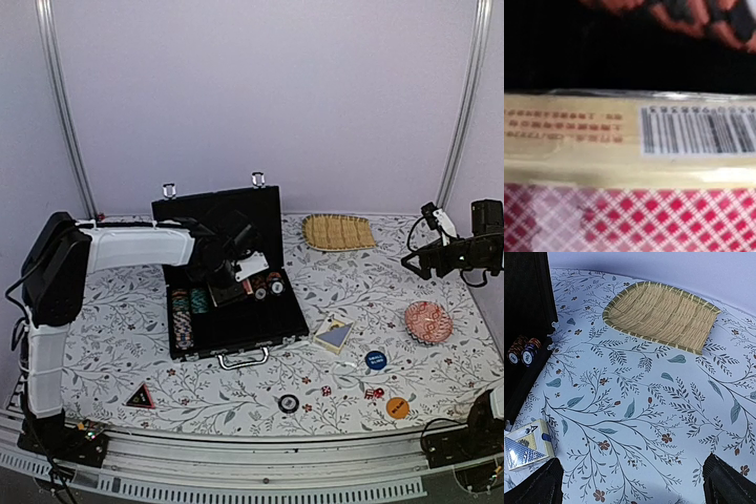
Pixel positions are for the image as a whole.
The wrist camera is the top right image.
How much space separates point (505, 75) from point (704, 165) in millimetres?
81

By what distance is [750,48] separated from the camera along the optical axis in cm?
9.6

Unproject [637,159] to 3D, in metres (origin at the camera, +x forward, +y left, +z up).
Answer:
(0.062, -0.001, -0.005)

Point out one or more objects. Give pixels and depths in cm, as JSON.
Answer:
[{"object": "red card deck", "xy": [631, 247], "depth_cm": 7.0}]

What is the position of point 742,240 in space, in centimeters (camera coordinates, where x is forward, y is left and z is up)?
(6.9, -1.9, -2.0)

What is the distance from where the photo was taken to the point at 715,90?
11.1cm

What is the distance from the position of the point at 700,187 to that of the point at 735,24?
42mm

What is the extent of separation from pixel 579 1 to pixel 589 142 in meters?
0.062

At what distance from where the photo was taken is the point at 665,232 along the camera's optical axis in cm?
6.8

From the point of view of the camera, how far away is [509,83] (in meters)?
0.124

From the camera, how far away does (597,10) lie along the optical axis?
116 mm

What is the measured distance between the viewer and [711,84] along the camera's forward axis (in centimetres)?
11.1

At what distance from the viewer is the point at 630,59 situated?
0.388ft

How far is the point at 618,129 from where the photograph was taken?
0.067 meters
